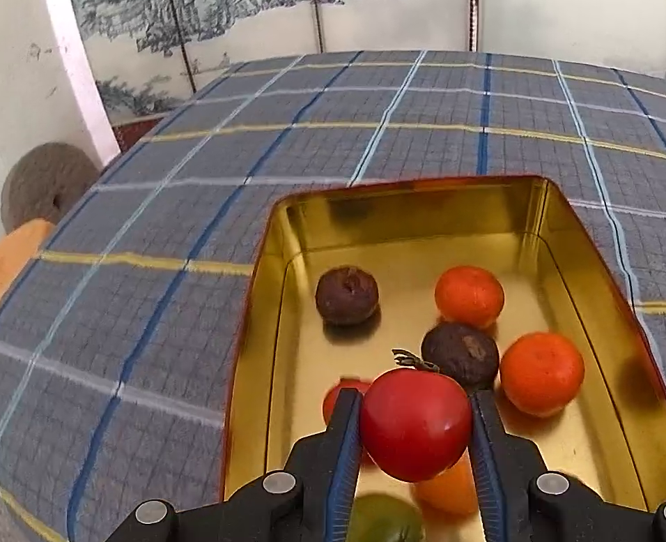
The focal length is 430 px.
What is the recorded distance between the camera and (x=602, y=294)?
0.18 meters

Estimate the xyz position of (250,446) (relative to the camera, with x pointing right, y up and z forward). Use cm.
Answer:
(-3.8, -7.5, 17.5)

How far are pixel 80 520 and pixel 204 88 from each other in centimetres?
62.6

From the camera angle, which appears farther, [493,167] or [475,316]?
[493,167]

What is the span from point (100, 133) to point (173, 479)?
1811 mm

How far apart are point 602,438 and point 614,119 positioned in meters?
0.39

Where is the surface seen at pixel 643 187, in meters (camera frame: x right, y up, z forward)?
(0.263, 0.077, 0.293)

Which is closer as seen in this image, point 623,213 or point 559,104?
point 623,213

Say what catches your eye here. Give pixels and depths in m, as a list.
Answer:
- shallow gold metal tin (586, 264): 0.197 m
- green tomato (384, 536): 0.131 m

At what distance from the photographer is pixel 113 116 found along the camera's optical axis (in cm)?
154.0

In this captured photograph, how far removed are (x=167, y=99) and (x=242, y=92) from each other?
41.43 inches

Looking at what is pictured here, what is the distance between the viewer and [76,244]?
37.0cm

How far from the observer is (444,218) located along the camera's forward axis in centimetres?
26.7

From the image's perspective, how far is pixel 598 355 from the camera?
0.19 meters

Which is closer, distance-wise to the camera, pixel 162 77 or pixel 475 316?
pixel 475 316

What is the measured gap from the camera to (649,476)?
0.13 meters

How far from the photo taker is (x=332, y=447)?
3.42 inches

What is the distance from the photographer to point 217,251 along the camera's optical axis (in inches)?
12.43
